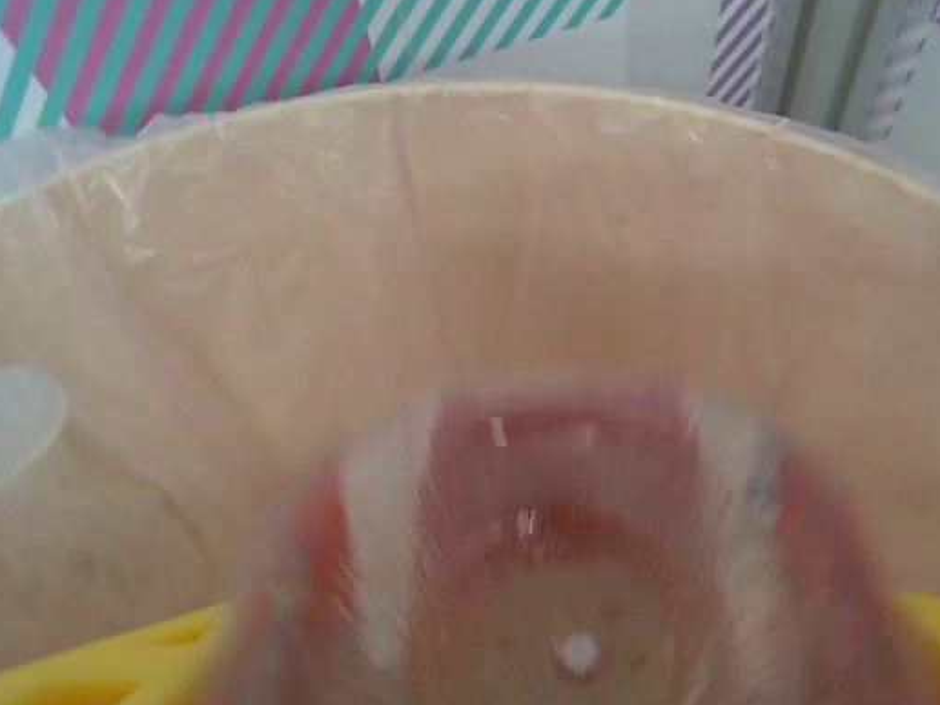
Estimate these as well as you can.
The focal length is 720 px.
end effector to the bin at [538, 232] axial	9.4 centimetres
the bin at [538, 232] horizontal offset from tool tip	0.8 centimetres to the left
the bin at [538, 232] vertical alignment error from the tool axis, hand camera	2.6 centimetres up
